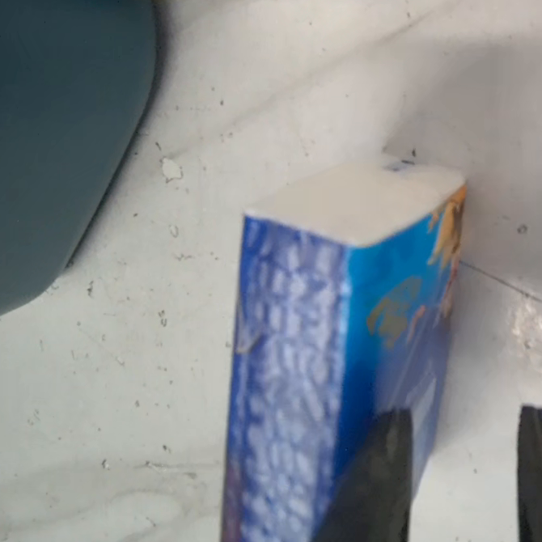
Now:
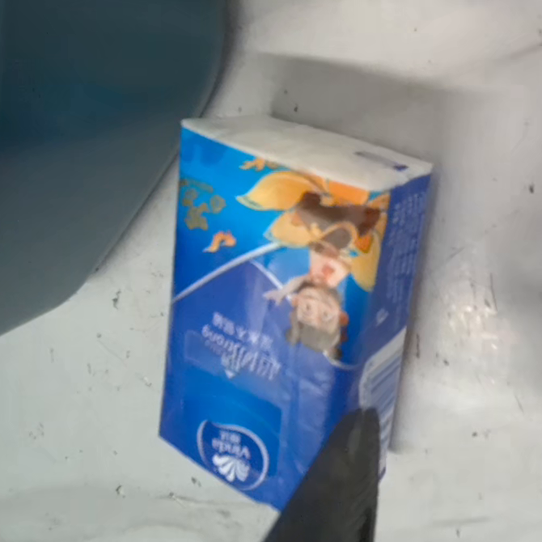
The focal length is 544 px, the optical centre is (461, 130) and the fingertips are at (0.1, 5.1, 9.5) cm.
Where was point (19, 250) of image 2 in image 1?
out of view
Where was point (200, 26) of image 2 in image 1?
[130, 34]
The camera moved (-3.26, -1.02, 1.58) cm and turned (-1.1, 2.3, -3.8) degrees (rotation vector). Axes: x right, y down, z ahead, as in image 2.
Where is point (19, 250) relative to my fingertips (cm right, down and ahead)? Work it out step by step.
Same point in image 1: out of view, so can't triangulate
Depth by eye ≈ 11.9 cm
Right of the camera = (x - centre x) · depth / focal length = (19 - 461) · 11.9 / 544 = -9.7 cm
Down from the camera = (y - centre y) · depth / focal length = (250 - 130) · 11.9 / 544 = 2.6 cm
From the fingertips = (right, down, depth) - fingertips = (-9.7, 2.6, 11.9) - (0.1, 5.1, 9.5) = (-9.8, -2.5, 2.4) cm
Between the fingers? no
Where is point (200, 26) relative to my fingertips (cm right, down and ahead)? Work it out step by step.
Same point in image 1: (130, 34)
Lens distortion: small
Corrected for the turn = (130, 34) rotated by (1.1, -2.3, 3.8) degrees = (106, -3)
Parallax in x = 106 - 200 = -94 px
Pixels from centre = 106 - 461 = -355 px
Depth = (focal length · move right - pixels from centre · move ahead) / parallax = (544 · (-3.26) - (-355) · 1.58) / (-94) = (-1773.44 - (-560.9)) / (-94) = -1212.54 / (-94) = 12.9 cm
Right of the camera ≈ -6.2 cm
Down from the camera ≈ -2.3 cm
From the fingertips = (right, down, depth) - fingertips = (-6.2, -2.3, 12.9) - (0.1, 5.1, 9.5) = (-6.3, -7.4, 3.4) cm
Between the fingers? no
